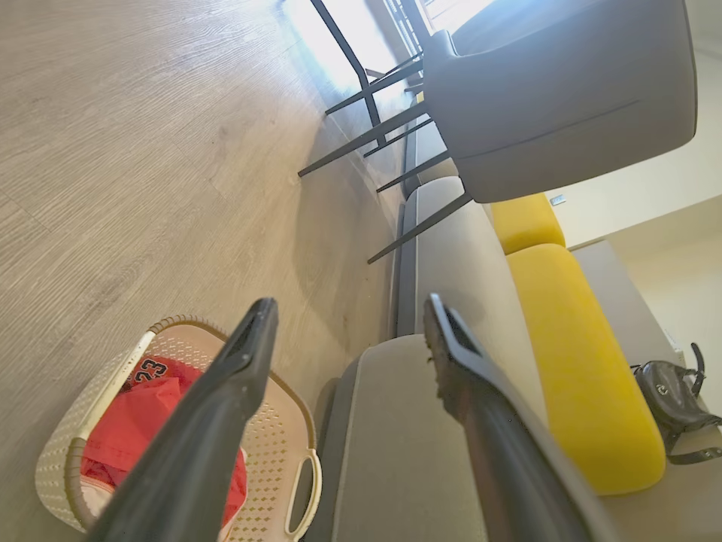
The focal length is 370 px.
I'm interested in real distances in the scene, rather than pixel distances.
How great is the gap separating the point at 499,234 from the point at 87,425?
2.189 metres

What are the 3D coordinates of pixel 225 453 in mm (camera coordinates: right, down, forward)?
(-27, 36, 73)

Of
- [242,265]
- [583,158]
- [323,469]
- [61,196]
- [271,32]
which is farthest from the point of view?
[271,32]

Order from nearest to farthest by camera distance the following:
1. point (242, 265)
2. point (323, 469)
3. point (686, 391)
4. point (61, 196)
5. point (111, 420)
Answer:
1. point (111, 420)
2. point (61, 196)
3. point (323, 469)
4. point (242, 265)
5. point (686, 391)

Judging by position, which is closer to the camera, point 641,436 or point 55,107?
point 55,107

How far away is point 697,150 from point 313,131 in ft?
9.174

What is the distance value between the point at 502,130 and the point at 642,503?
1525 millimetres

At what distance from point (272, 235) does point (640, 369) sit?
73.20 inches

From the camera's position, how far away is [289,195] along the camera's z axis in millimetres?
1009

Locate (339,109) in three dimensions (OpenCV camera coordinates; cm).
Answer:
(-9.3, -69.4, 154.5)

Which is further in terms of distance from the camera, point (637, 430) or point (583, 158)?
point (637, 430)

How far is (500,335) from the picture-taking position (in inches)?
41.24

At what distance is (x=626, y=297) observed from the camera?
7.117 ft

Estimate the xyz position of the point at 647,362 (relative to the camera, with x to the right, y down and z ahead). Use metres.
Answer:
(1.373, 0.439, 1.734)

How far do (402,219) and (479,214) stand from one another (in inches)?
14.89

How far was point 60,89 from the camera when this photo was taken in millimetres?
546

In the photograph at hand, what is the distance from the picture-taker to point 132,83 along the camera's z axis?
2.204ft

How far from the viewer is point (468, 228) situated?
1422 millimetres

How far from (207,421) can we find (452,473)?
588 millimetres

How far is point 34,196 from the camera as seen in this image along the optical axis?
468 mm

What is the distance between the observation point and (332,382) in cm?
88.0

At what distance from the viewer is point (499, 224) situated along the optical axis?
2.225m

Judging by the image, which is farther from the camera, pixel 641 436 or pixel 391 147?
pixel 391 147
